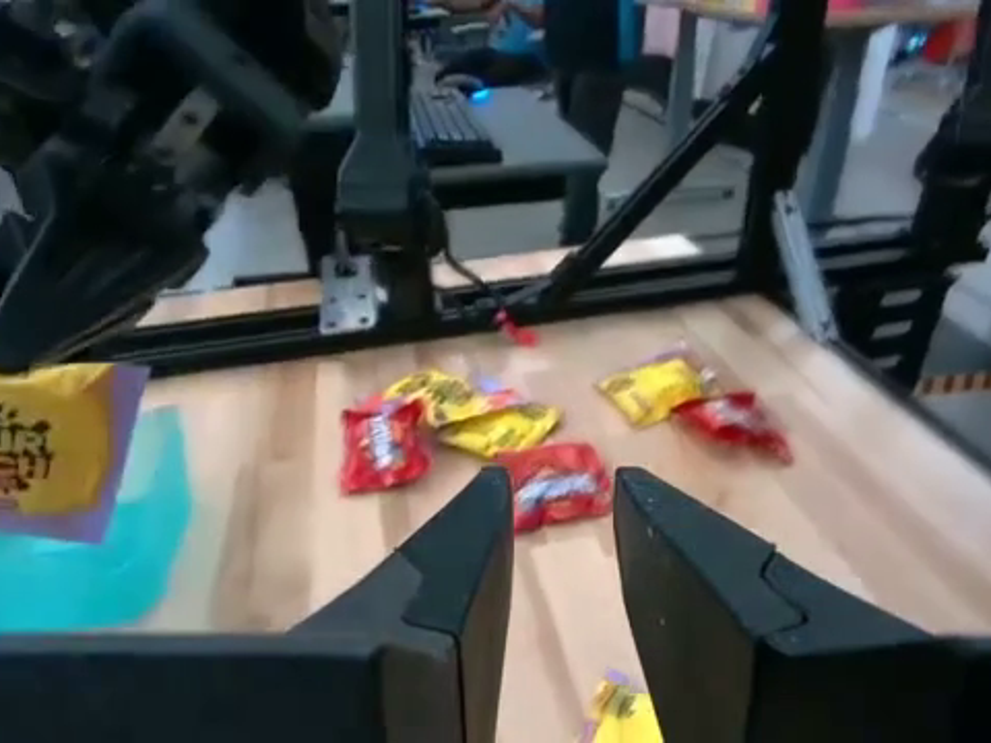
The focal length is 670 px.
Prompt: How far to the left or right of where the gripper is pointing is the yellow packet at (513,430) (mm)?
Response: 4 millimeters to the left

Prompt: What is the projected distance from the fingertips to the yellow packet at (513,430) along the approach direction (mm)?
Response: 359 millimeters

Prompt: Along the approach axis, how far is the red candy packet at (560,473) ahead of the jaws (mm)?
Response: 309 millimeters

